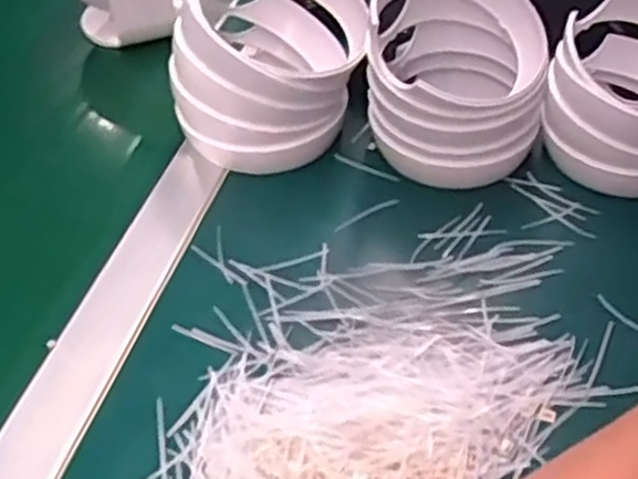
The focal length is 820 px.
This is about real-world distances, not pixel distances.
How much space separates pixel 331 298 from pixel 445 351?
2.94 inches

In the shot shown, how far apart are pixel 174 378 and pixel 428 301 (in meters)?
0.145

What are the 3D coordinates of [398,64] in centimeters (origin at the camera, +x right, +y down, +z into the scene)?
(5.7, -12.5, 57.4)

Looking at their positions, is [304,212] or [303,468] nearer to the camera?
[303,468]

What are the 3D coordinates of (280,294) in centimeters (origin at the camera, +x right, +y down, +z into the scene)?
(-2.1, 3.1, 48.5)

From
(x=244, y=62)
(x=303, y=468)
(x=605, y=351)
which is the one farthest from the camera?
(x=244, y=62)

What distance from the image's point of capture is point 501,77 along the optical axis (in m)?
0.587

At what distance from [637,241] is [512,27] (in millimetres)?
166

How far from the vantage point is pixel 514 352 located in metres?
0.441

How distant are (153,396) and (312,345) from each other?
8.5 centimetres

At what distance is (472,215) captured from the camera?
1.721 feet

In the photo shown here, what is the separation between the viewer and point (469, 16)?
1.823 feet

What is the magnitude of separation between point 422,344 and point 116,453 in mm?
162

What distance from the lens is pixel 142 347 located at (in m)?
0.463

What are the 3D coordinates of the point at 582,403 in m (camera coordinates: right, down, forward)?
(0.137, 0.085, 0.420)

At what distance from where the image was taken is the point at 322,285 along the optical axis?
48.7 centimetres

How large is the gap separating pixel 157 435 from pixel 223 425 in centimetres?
3.4

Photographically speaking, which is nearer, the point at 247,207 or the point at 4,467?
the point at 4,467

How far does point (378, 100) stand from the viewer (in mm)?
522

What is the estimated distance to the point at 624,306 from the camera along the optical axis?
1.499 ft

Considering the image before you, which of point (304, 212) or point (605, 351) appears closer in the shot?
point (605, 351)

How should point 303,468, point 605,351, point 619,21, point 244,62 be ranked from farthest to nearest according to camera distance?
point 619,21
point 244,62
point 605,351
point 303,468

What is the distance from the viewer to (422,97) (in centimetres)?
48.8
